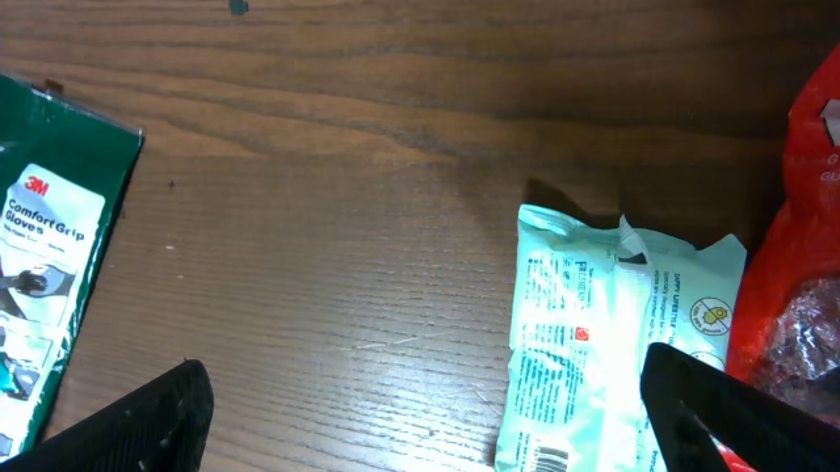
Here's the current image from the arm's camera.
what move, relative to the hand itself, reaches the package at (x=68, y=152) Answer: Left by 203 millimeters, up by 12 millimeters, forward by 170 millimeters.
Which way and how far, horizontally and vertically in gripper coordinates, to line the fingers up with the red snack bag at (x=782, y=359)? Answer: Right by 128 millimeters, down by 30 millimeters.
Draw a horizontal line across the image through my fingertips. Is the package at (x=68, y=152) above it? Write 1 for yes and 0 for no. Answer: 1.
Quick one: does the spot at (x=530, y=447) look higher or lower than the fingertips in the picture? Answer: Lower.
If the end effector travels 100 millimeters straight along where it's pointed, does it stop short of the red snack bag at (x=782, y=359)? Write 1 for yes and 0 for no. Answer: 0
